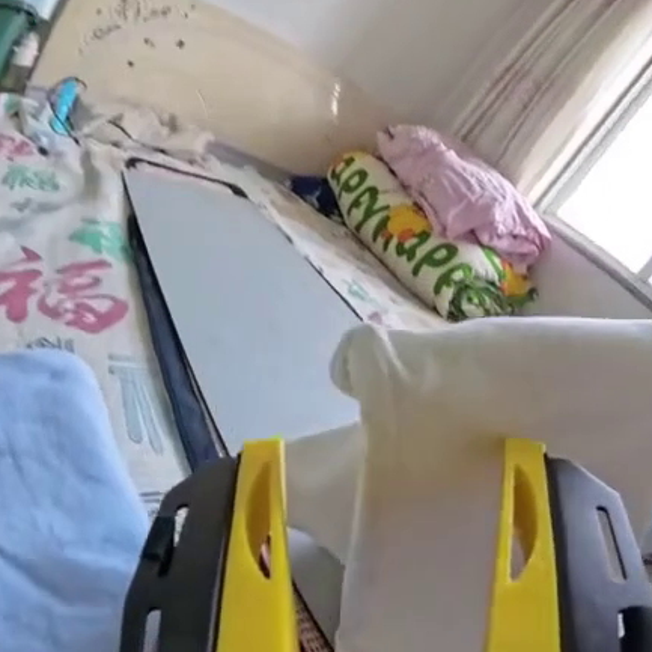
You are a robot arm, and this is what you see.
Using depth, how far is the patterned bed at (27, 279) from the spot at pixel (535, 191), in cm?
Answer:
~318.5 cm
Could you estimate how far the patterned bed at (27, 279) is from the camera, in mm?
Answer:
Estimated at 844 mm.
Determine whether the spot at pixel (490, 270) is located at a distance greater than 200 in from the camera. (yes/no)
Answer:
No
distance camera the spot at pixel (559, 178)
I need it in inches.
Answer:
I'd say 117.3 in.
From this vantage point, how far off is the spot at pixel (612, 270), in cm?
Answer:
Around 233.8 cm.
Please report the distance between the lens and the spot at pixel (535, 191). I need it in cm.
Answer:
I'd estimate 294.7 cm.
